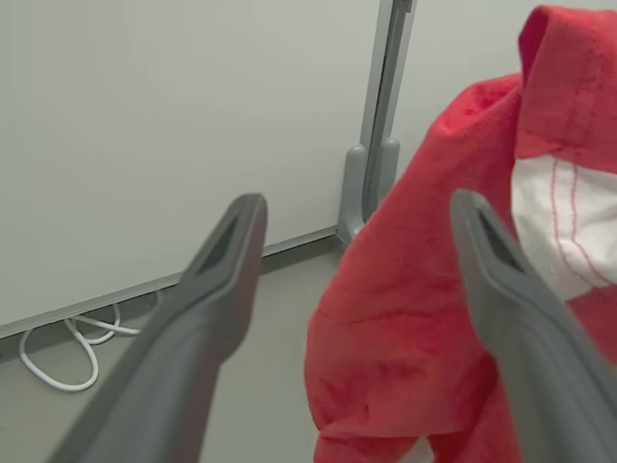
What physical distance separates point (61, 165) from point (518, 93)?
59.9 centimetres

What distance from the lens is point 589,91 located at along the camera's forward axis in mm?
105

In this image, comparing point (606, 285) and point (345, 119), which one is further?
point (345, 119)

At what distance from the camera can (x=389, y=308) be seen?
0.17m

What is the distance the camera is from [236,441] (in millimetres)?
658

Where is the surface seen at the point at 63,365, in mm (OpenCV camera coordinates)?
(-334, 182, 740)

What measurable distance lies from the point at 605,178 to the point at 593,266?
0.072 feet

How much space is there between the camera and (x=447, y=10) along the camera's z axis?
0.76 metres

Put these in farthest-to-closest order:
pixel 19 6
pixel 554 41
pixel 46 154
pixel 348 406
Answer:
pixel 46 154 > pixel 19 6 > pixel 348 406 > pixel 554 41

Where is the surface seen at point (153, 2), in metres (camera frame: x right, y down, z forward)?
(-0.176, -0.261, 0.553)

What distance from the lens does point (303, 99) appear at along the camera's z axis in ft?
2.39

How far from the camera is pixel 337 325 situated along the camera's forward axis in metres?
0.18

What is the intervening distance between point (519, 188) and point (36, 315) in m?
0.72

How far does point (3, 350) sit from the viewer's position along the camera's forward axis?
754mm

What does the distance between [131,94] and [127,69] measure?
0.03 metres

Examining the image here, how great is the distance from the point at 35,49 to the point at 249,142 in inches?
11.30

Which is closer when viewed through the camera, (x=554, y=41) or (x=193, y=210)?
(x=554, y=41)

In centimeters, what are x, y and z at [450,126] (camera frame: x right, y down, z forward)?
(4.1, -3.0, 13.6)

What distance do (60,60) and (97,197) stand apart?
0.589ft

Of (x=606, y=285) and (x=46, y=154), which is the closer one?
(x=606, y=285)

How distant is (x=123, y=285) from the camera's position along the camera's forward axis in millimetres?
747

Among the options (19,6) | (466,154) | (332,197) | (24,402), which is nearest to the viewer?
(466,154)

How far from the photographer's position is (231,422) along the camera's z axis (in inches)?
26.74
